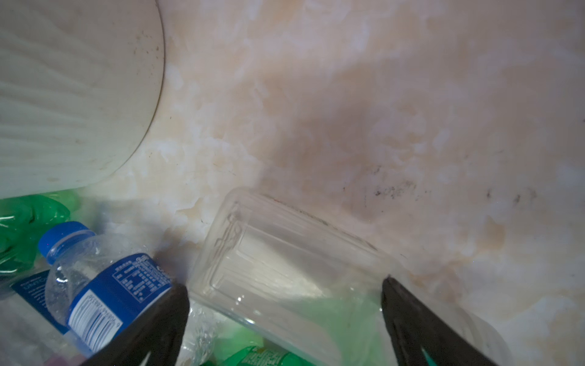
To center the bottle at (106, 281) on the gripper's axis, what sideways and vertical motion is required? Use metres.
left: 0.118 metres, down: 0.036 metres
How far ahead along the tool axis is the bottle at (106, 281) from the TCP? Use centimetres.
around 3.3 centimetres
